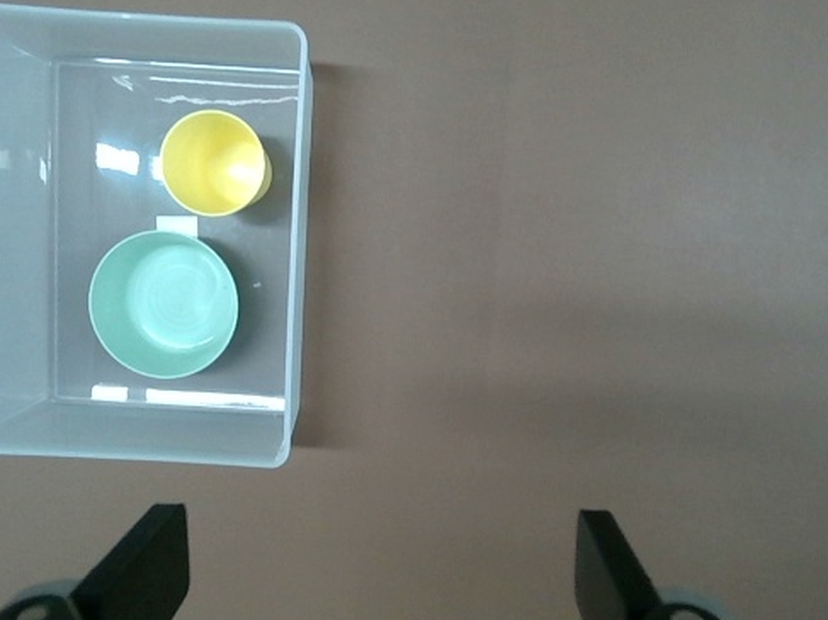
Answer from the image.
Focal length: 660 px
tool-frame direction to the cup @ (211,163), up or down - up
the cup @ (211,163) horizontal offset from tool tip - left: 0.162 m
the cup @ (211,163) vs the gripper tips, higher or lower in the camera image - higher
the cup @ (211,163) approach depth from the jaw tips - 0.377 m
